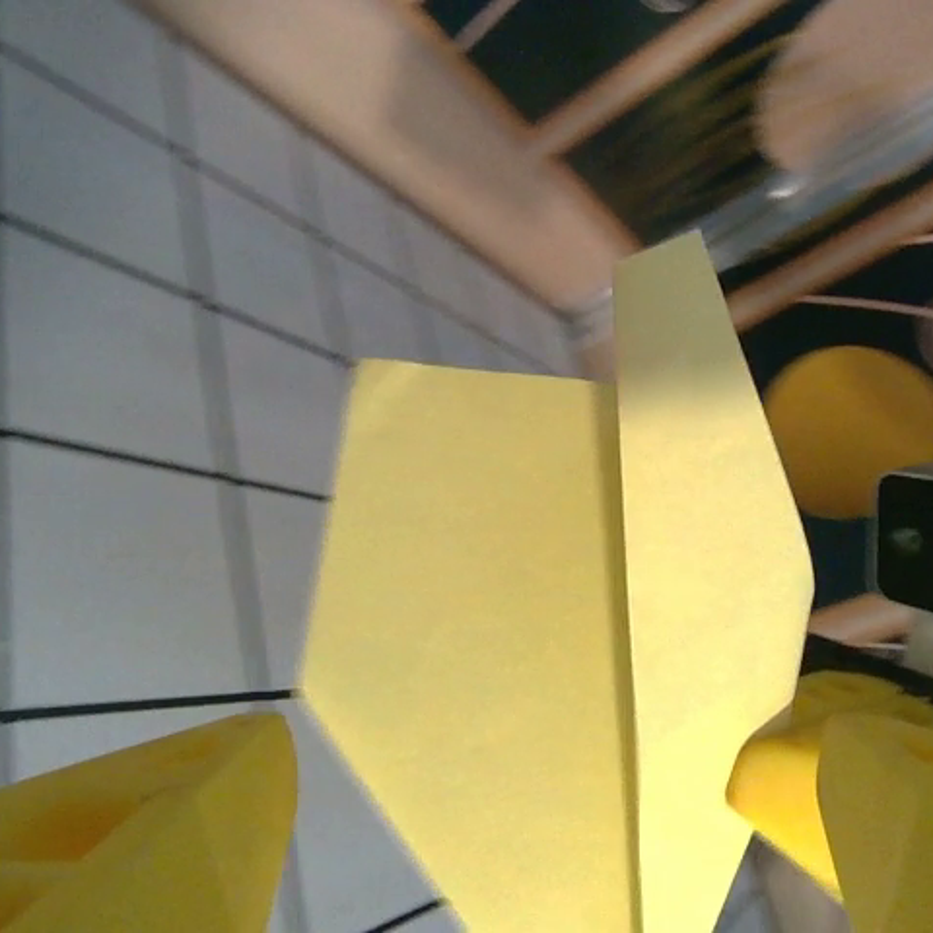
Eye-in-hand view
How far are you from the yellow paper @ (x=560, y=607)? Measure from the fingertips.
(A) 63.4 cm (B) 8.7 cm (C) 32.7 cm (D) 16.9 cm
(B)
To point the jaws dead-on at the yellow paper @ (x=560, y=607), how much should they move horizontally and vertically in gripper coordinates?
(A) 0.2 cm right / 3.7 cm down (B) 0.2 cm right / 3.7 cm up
(A)
